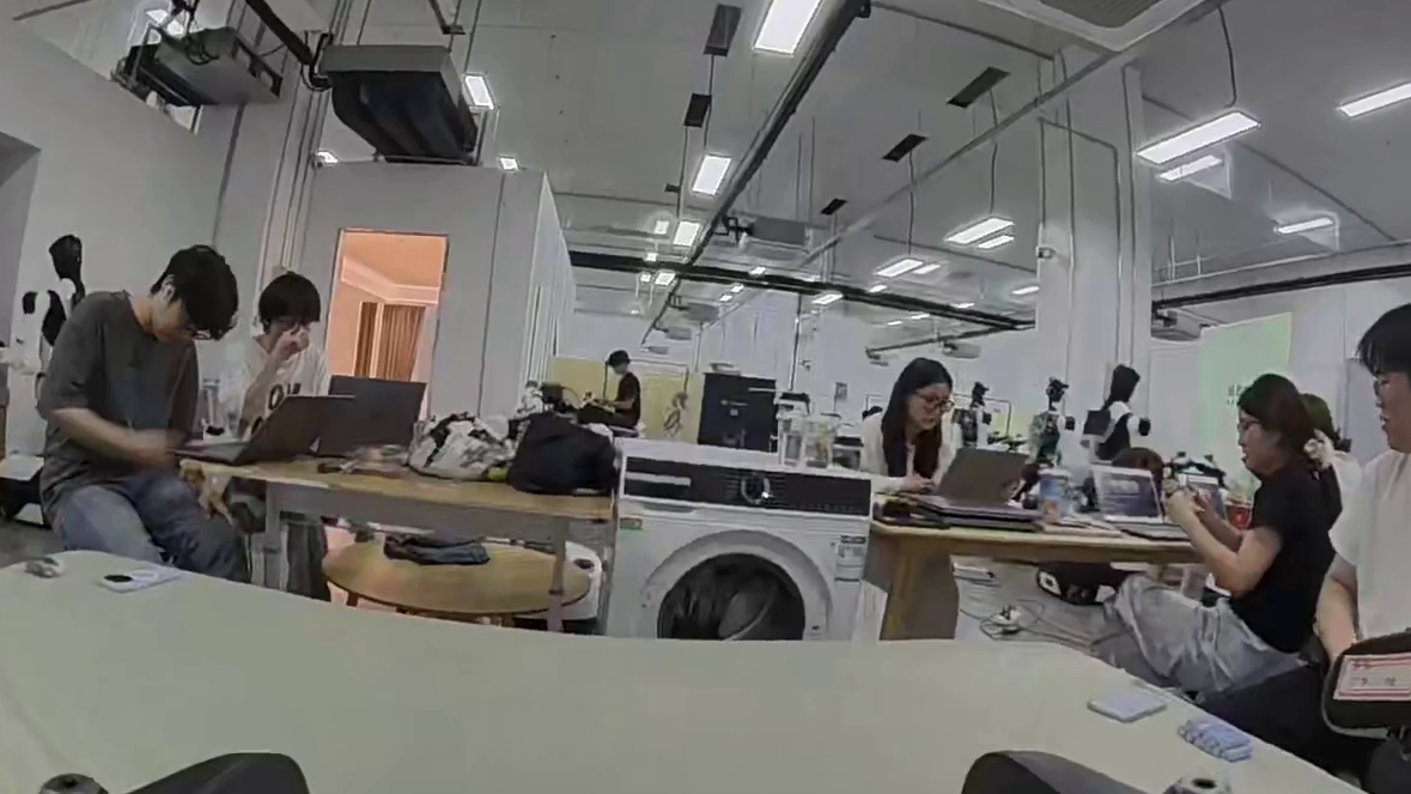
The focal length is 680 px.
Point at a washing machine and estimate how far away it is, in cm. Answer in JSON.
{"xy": [733, 543], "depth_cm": 147.5}
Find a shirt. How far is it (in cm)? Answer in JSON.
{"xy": [110, 370], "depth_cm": 143.8}
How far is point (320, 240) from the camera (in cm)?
596.6
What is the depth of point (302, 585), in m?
1.906
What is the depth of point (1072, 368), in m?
5.564
